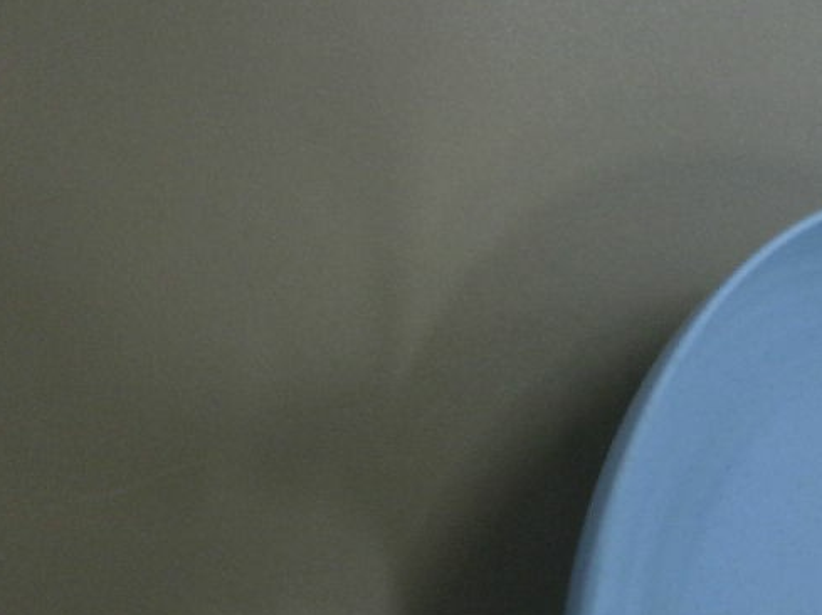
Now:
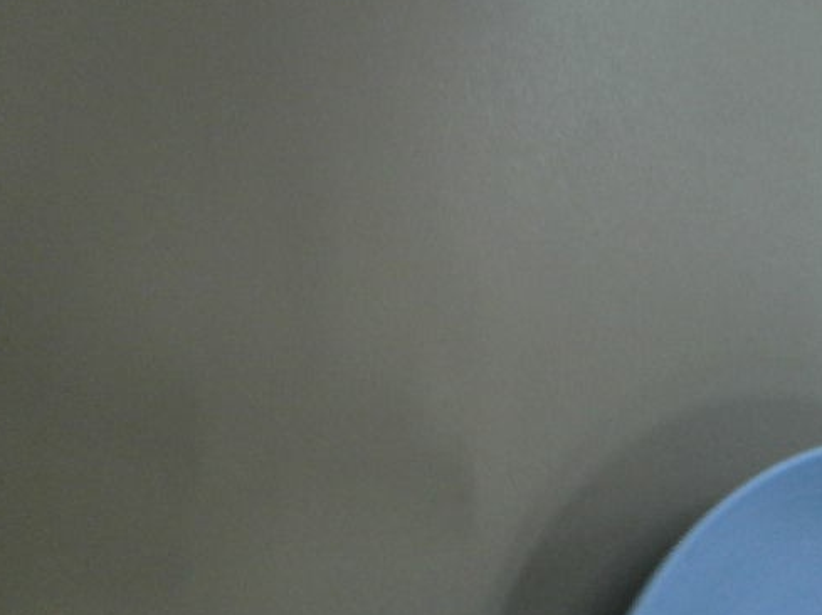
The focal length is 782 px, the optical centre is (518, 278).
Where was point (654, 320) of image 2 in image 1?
[663, 70]
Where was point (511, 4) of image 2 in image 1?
out of view
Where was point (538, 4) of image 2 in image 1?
out of view
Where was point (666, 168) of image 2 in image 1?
out of view
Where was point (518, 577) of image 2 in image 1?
[493, 335]
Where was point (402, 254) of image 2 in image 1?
out of view
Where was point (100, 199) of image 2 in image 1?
out of view
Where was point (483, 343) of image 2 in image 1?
[462, 73]
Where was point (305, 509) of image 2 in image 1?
[246, 237]
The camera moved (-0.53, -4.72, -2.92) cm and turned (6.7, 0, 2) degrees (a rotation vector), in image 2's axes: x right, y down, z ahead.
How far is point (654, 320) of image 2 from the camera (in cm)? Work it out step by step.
Match in image 1: (663, 70)
Lens distortion: small
With the camera's turn undone = (663, 70) rotated by (-6.7, 0, -2) degrees = (654, 161)
Parallax in y = 161 − 320 = -159 px
Pixels from centre = 161 − 278 = -117 px
Depth = (focal length × move down − pixels from centre × move ahead) ÷ parallax = (782 × (-4.72) − (-117) × (-2.92)) ÷ (-159) = (-3691.04 − 341.64) ÷ (-159) = -4032.68 ÷ (-159) = 25.4 cm
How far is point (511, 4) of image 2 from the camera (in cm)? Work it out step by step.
Match in image 1: out of view, so can't triangulate
Depth by eye ≈ 26.4 cm
